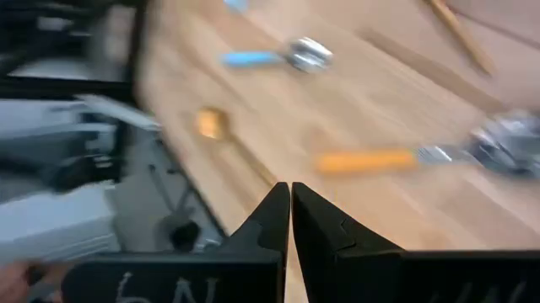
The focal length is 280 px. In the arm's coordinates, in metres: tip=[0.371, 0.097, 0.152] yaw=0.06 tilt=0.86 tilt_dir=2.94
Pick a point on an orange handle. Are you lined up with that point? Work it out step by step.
Orange handle: at (394, 159)
Spot straight below the gripper: (430, 151)
Error right in the image ≈ -0.024 m
Error up in the image ≈ -0.009 m
Image right, in the arm's axes = (cos(yaw), sin(yaw)) = (cos(0.06), sin(0.06)) = (0.998, 0.060)
Image up, in the arm's axes = (-sin(yaw), cos(yaw)) = (-0.060, 0.998)
Move = error right × image right + error up × image up = -0.024 × (0.998, 0.060) + (-0.009) × (-0.060, 0.998) = (-0.023, -0.010) m
Target = tip + move = (0.371, 0.097) + (-0.023, -0.010) = (0.348, 0.087) m
Length of the move = √((-0.023)² + (-0.010)²) = 0.025 m
Lined up (within 0.02 m)? 0.025 ≥ 0.02, so no
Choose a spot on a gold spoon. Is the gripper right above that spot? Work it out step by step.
Gold spoon: at (214, 127)
Spot straight below the gripper: (430, 151)
Error right in the image ≈ -0.253 m
Error up in the image ≈ 0.003 m
Image right, in the arm's axes = (cos(yaw), sin(yaw)) = (cos(0.06), sin(0.06)) = (0.998, 0.060)
Image up, in the arm's axes = (-sin(yaw), cos(yaw)) = (-0.060, 0.998)
Move = error right × image right + error up × image up = -0.253 × (0.998, 0.060) + 0.003 × (-0.060, 0.998) = (-0.253, -0.012) m
Target = tip + move = (0.371, 0.097) + (-0.253, -0.012) = (0.118, 0.085) m
Length of the move = √((-0.253)² + (-0.012)²) = 0.253 m
Lined up (within 0.02 m)? 0.253 ≥ 0.02, so no
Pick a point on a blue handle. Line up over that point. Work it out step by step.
Blue handle: at (246, 59)
Spot straight below the gripper: (430, 151)
Error right in the image ≈ -0.203 m
Error up in the image ≈ 0.087 m
Image right, in the arm's axes = (cos(yaw), sin(yaw)) = (cos(0.06), sin(0.06)) = (0.998, 0.060)
Image up, in the arm's axes = (-sin(yaw), cos(yaw)) = (-0.060, 0.998)
Move = error right × image right + error up × image up = -0.203 × (0.998, 0.060) + 0.087 × (-0.060, 0.998) = (-0.208, 0.075) m
Target = tip + move = (0.371, 0.097) + (-0.208, 0.075) = (0.163, 0.172) m
Length of the move = √((-0.208)² + 0.075²) = 0.221 m
Lined up before moving (within 0.02 m)? 0.221 ≥ 0.02, so no
